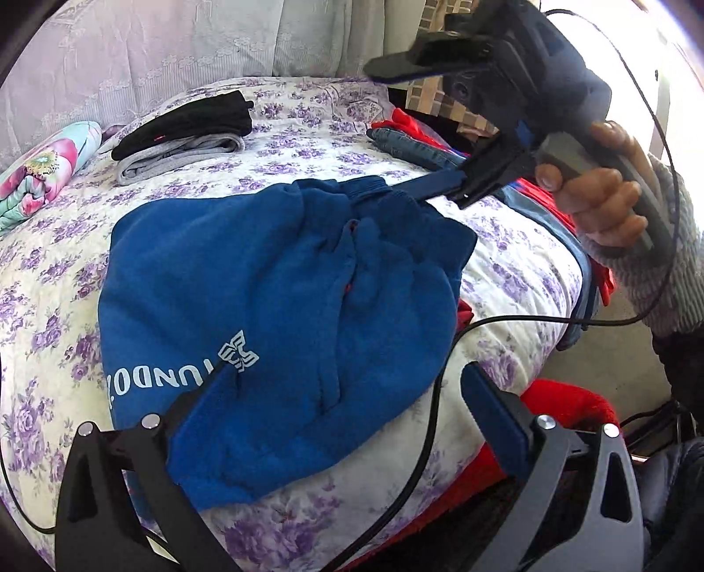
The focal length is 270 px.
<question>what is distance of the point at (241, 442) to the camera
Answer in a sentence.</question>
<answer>From the viewpoint of this photo, the point at (241, 442) is 8.5 cm away.</answer>
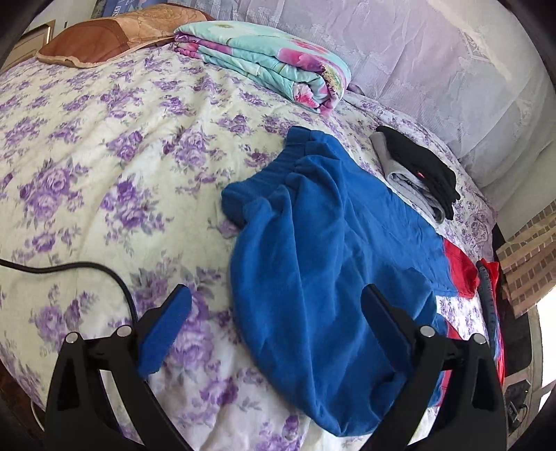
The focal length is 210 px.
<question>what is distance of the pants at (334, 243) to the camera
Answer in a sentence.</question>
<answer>From the viewpoint of this photo, the pants at (334, 243) is 15.9 cm away.</answer>
